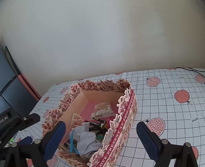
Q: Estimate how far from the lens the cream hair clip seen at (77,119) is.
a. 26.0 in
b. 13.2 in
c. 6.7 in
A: b
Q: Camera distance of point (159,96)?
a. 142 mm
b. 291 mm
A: b
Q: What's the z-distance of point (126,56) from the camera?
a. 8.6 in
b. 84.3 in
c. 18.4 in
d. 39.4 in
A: c
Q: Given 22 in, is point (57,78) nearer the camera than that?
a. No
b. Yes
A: a
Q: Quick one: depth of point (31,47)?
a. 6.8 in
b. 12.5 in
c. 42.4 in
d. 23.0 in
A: d
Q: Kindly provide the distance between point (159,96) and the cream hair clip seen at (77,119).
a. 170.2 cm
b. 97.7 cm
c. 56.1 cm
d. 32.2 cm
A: d
